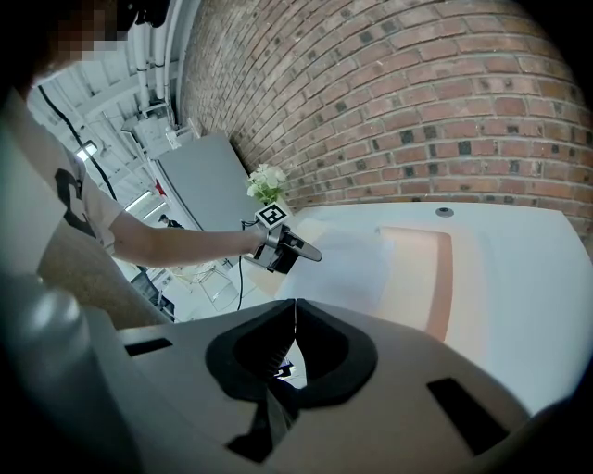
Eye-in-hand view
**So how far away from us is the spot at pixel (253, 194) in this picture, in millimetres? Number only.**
514

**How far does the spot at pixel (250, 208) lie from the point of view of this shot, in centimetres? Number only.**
104.0

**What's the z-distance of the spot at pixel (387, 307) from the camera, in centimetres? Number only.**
22.0

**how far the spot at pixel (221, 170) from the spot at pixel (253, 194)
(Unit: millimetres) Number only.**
589

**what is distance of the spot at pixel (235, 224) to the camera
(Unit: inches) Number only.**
38.1

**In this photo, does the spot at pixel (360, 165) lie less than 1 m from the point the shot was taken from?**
Yes.

